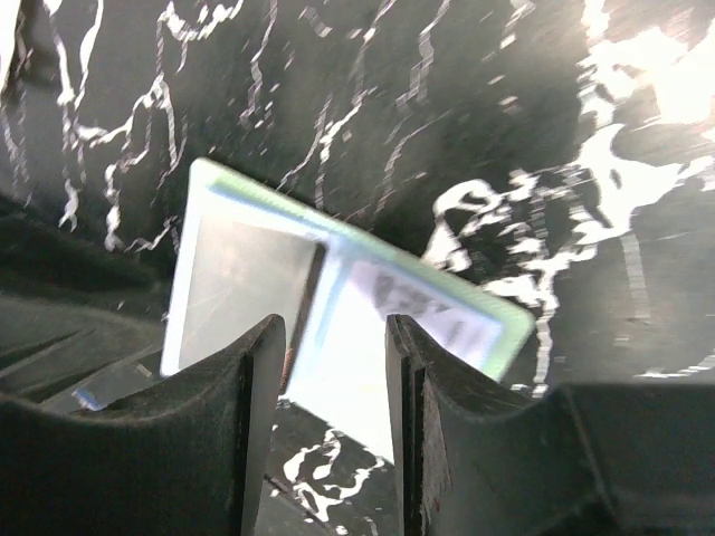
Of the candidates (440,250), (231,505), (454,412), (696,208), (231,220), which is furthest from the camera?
(231,220)

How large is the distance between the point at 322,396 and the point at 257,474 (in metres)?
0.106

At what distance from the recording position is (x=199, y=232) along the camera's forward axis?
21.0 cm

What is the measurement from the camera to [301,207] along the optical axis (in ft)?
0.612

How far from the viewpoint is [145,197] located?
0.227 meters

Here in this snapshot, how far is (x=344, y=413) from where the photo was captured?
213 millimetres

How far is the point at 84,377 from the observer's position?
18.6 cm

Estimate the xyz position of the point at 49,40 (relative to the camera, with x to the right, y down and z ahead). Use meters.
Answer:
(-0.154, -0.116, 0.217)

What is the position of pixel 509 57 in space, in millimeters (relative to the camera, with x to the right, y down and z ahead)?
(48, -69, 139)

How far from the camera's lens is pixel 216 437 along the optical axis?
0.078 m

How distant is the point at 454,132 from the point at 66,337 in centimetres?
16.9

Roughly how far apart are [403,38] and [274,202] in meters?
0.083

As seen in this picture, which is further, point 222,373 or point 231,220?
point 231,220

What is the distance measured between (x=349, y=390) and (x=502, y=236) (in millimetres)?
100

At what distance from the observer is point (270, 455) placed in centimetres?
25.8

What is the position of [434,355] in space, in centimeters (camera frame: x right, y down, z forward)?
(1.7, 1.9, 10.1)

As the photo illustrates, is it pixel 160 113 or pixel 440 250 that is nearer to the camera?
pixel 440 250

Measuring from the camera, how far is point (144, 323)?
19.2 centimetres

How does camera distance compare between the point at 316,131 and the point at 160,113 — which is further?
the point at 160,113

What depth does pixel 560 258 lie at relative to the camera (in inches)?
6.07

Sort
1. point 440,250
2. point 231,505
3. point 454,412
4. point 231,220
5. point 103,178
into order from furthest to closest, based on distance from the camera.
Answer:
point 103,178 → point 231,220 → point 440,250 → point 231,505 → point 454,412

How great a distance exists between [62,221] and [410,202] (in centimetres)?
22.1

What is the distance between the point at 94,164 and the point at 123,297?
0.074 meters
